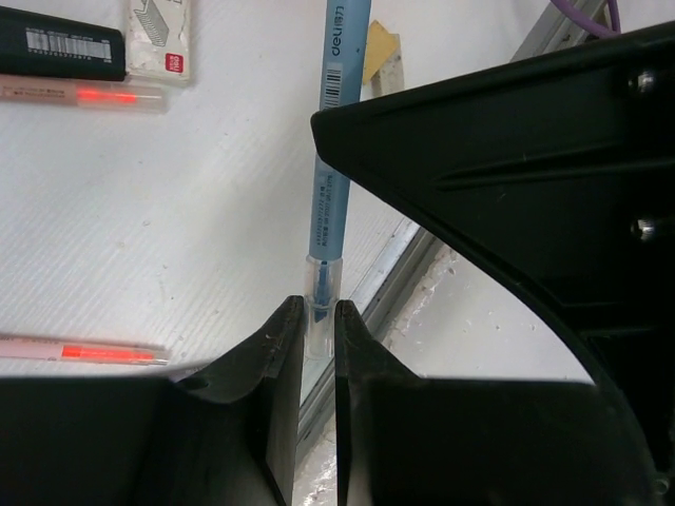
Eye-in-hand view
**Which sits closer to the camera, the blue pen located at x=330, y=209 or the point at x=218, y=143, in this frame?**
The blue pen located at x=330, y=209

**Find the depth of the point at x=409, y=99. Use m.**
0.096 m

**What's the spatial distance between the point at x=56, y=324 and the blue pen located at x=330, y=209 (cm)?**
17.0 cm

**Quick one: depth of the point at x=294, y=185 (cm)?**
26.7 cm

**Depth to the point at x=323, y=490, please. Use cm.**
33.2 cm

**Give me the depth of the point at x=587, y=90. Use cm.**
8.3 cm

